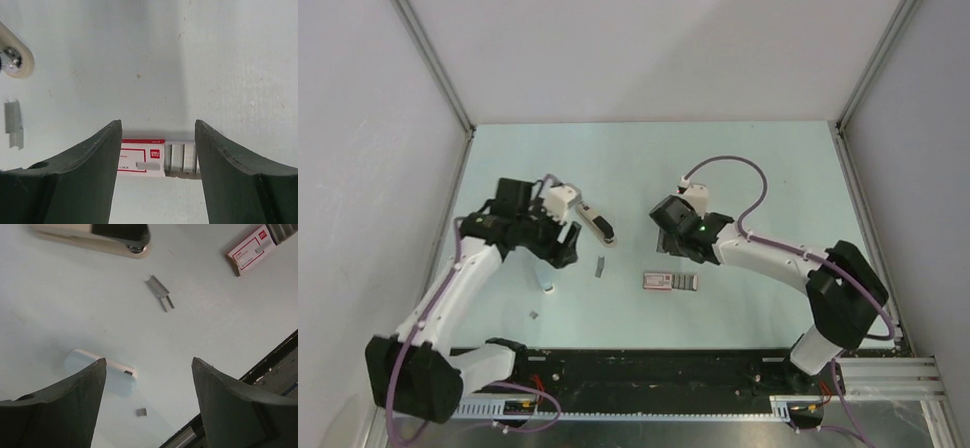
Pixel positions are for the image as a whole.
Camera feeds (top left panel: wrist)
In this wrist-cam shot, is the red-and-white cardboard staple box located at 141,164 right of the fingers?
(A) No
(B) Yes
A
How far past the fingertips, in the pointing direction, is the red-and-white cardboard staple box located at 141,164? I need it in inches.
0.4 in
